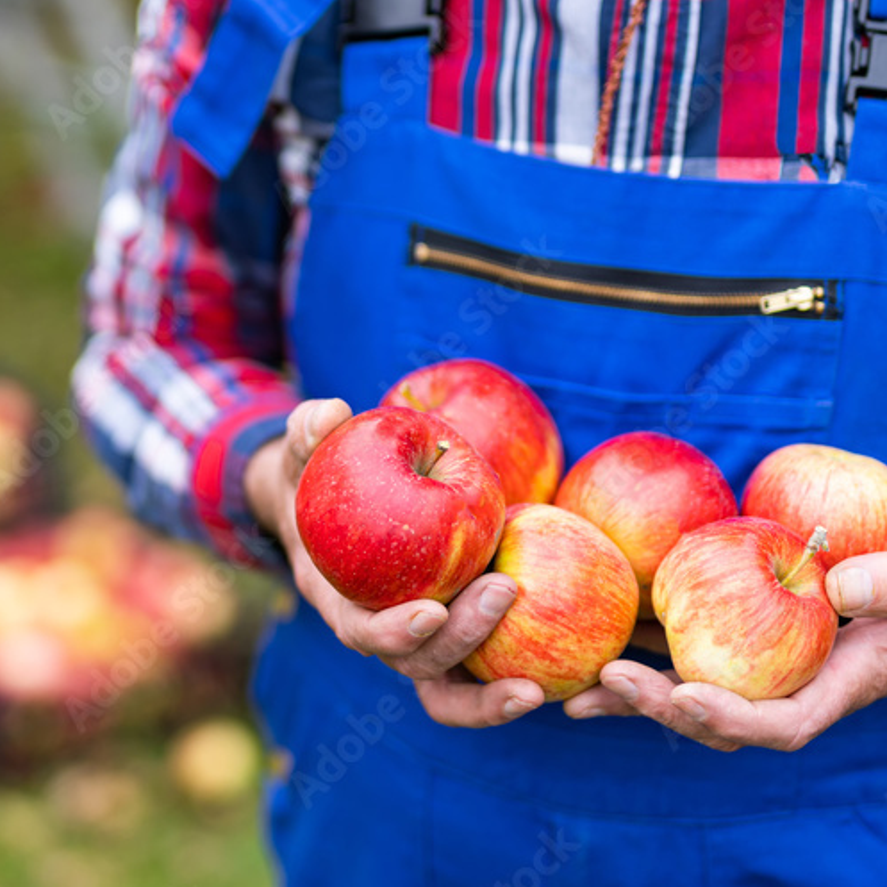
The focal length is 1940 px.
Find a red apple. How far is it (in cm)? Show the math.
Pixel: (398, 509)
Edges: (298, 480), (497, 538)
Apparent span = sqrt((497 - 298)**2 + (538 - 480)**2) = 207 px
Physical span ~ 7.8 cm
Depth = focal length * physical span / apparent span = 1940 * 7.8 / 207 = 73.1 cm
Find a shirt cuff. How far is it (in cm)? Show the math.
Pixel: (229, 480)
Edges: (232, 561), (245, 402)
Apparent span = sqrt((245 - 232)**2 + (561 - 402)**2) = 160 px
Physical span ~ 7.2 cm
Depth = focal length * physical span / apparent span = 1940 * 7.2 / 160 = 87.3 cm
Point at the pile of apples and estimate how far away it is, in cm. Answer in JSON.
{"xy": [591, 532], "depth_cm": 74.8}
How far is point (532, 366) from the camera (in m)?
0.78
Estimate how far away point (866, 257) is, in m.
0.71
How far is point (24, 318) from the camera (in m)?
2.53
